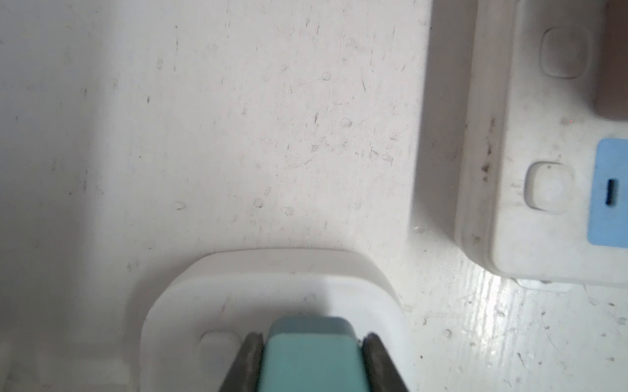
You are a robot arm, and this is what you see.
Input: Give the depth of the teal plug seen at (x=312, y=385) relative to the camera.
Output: 7.5 centimeters
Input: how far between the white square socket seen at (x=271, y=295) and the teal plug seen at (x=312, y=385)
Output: 4.2 centimeters
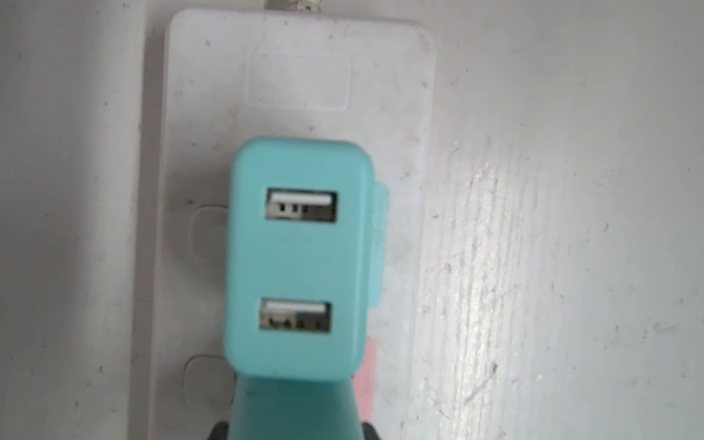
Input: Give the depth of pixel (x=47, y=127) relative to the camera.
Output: 12.8 centimeters
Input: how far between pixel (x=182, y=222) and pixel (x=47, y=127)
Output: 7.1 centimeters
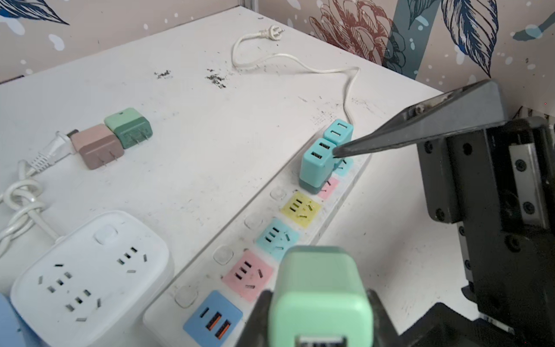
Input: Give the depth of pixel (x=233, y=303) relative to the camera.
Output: 26.6 centimeters
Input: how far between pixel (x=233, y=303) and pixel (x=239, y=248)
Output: 4.6 centimeters
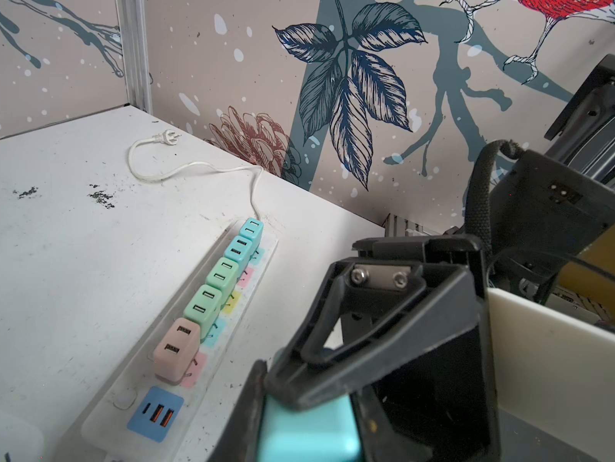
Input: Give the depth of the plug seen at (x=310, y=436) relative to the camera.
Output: 6.5 centimeters
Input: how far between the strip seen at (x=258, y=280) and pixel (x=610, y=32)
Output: 63.1 centimeters
